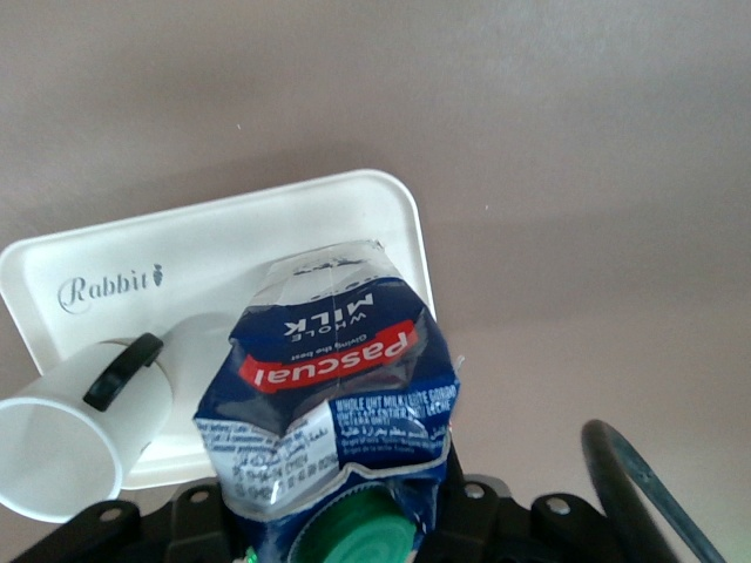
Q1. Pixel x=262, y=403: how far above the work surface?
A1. approximately 20.9 centimetres

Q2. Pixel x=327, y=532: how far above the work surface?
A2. approximately 23.1 centimetres

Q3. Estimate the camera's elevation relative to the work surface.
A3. approximately 31.4 centimetres

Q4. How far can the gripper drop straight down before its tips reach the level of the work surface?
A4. approximately 17.9 centimetres

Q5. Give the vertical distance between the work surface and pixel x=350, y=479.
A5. approximately 22.5 centimetres

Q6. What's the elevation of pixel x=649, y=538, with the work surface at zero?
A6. approximately 24.5 centimetres

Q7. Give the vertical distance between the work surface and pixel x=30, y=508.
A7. approximately 9.8 centimetres

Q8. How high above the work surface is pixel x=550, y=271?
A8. approximately 0.0 centimetres

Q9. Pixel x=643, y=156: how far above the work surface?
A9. approximately 0.0 centimetres

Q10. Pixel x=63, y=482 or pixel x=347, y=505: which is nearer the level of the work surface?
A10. pixel x=63, y=482

